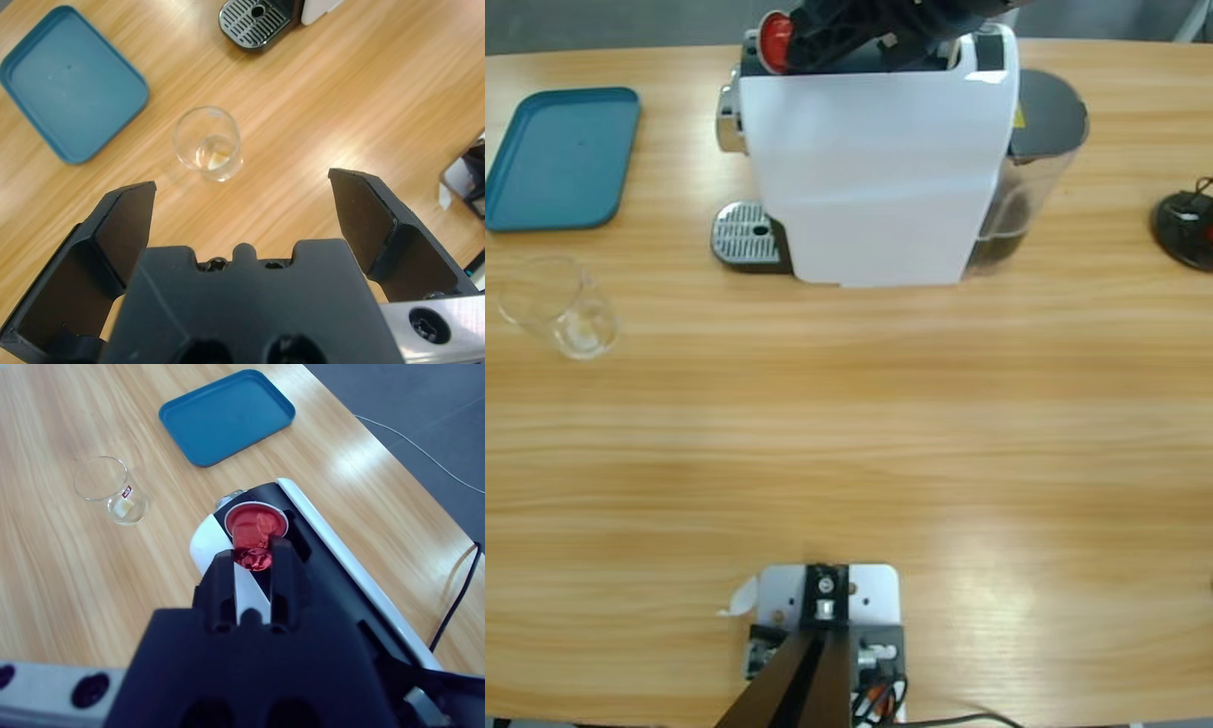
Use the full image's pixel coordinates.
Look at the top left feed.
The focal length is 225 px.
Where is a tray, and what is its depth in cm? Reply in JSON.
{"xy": [70, 81], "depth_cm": 33.7}
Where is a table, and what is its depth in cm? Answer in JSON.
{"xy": [363, 99], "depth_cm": 31.0}
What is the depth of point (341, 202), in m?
0.11
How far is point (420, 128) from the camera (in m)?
0.30
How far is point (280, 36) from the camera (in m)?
0.31
